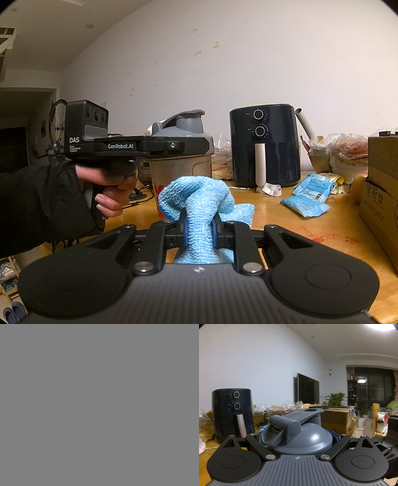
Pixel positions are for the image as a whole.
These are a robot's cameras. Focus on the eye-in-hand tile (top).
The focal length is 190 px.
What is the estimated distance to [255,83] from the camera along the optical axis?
97.1 centimetres

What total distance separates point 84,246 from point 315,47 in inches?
49.67

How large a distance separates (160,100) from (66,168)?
1.20m

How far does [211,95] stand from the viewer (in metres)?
1.10

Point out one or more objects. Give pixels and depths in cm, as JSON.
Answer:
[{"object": "blue cloth", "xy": [199, 199], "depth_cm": 12.4}, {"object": "container", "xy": [182, 159], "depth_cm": 21.5}]

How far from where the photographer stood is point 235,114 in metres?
0.64

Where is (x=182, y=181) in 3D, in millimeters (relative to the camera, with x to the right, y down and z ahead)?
(-11, 9, 132)

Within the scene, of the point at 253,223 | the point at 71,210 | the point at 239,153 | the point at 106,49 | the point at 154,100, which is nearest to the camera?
the point at 71,210

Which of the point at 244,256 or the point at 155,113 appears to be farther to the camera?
the point at 155,113

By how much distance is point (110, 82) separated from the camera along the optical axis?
1.51m

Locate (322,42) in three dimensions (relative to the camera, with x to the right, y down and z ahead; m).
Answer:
(0.744, -0.749, 0.719)

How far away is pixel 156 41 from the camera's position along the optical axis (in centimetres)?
122.3

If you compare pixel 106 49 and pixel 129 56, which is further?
pixel 106 49

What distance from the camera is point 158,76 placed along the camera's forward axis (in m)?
1.26

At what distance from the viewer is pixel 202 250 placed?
0.10 meters

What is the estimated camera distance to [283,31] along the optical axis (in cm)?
81.6

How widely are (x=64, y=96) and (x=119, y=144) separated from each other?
2838mm

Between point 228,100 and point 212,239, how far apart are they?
107.5 centimetres
